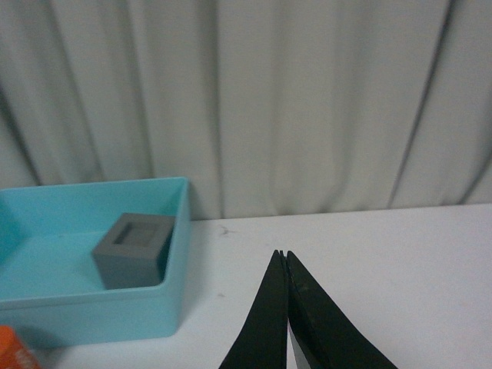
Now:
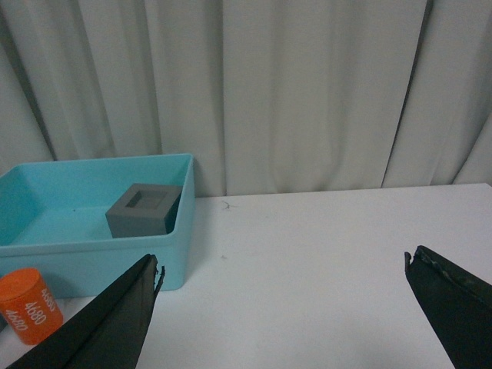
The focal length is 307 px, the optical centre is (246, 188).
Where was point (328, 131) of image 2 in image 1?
[333, 151]
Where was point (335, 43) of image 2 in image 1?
[343, 59]
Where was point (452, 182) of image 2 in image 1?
[463, 201]
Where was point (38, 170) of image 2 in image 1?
[19, 196]
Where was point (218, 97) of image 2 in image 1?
[214, 117]
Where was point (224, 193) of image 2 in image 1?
[222, 215]
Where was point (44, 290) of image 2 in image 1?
[19, 352]
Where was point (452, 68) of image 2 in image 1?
[470, 85]
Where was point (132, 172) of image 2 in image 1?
[122, 197]
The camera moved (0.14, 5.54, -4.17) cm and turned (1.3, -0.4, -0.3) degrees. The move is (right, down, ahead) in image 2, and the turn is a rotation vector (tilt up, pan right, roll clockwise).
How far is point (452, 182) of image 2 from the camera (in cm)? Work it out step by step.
Same point in image 1: (463, 201)
Lens distortion: small
With the camera's turn undone = (463, 201) rotated by (-1.3, 0.4, 0.3) degrees = (466, 209)
Shift in y = 209 − 182 = 27 px
Pixels from centre = 209 − 188 = 21 px
Depth = (focal length × move down − pixels from centre × move ahead) / shift = (307 × 5.54 − 21 × (-4.17)) / 27 = (1700.78 − (-87.57)) / 27 = 1788.35 / 27 = 66.2 cm
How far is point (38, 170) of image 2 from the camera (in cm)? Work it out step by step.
Same point in image 1: (19, 196)
Lens distortion: small
With the camera's turn undone = (19, 196) rotated by (-1.3, 0.4, 0.3) degrees = (22, 202)
Shift in y = 202 − 170 = 32 px
Pixels from centre = 202 − 188 = 14 px
Depth = (focal length × move down − pixels from centre × move ahead) / shift = (307 × 5.54 − 14 × (-4.17)) / 32 = (1700.78 − (-58.38)) / 32 = 1759.16 / 32 = 55.0 cm
